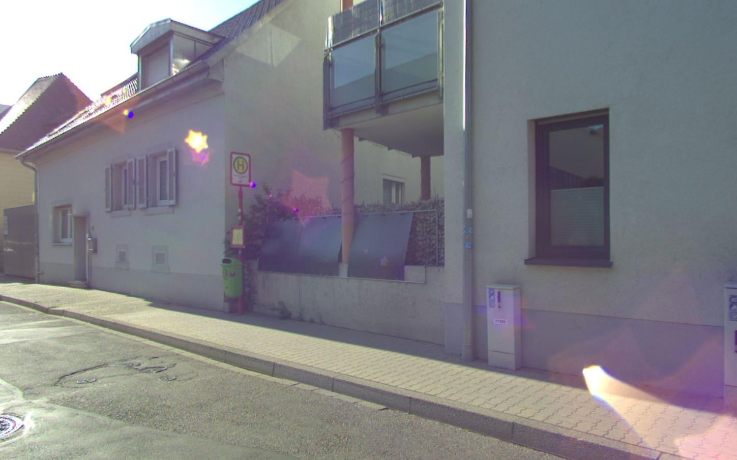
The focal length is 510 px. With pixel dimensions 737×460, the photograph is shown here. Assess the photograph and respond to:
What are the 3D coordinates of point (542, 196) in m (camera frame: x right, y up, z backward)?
(1.97, 0.37, -5.87)

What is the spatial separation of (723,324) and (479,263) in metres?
2.34

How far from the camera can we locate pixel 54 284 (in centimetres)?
1595

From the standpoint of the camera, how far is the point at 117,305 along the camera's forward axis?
35.5 ft

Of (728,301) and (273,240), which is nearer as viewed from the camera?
(728,301)

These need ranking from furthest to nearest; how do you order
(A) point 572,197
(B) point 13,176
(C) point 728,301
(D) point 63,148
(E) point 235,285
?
(B) point 13,176 → (D) point 63,148 → (E) point 235,285 → (A) point 572,197 → (C) point 728,301

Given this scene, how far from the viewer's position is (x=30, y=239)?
1994 cm

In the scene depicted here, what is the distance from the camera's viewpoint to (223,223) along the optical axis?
10.0 m

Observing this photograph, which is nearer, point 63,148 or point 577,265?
point 577,265

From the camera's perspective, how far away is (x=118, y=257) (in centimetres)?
1327

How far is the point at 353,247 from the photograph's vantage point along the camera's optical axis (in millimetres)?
7893

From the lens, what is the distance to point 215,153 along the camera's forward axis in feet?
33.3

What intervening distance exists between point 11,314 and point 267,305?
5.67 m

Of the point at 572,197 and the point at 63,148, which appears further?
the point at 63,148

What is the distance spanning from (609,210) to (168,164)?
9139 mm

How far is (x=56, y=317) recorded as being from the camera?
9856 millimetres

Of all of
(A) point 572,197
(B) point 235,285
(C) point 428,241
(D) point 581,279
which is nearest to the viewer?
(D) point 581,279

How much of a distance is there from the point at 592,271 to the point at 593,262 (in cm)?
9

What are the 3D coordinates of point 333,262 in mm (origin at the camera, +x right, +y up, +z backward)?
(-574, -507, -8272)

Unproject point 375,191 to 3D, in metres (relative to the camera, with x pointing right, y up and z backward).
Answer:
(0.18, 1.09, -14.73)

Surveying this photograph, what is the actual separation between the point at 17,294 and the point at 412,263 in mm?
11930

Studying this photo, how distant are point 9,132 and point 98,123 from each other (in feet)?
57.4

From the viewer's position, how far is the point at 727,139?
15.4 ft
